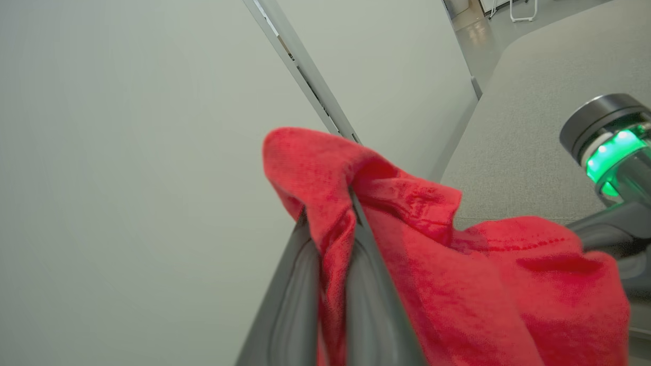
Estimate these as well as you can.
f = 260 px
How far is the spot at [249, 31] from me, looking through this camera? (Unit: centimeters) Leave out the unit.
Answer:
59.4
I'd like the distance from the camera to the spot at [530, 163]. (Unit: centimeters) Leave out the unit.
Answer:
48.5
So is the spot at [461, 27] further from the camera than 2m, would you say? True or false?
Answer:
true
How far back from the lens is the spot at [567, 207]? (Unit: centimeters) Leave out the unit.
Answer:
39.4
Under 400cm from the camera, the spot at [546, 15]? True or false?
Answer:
true
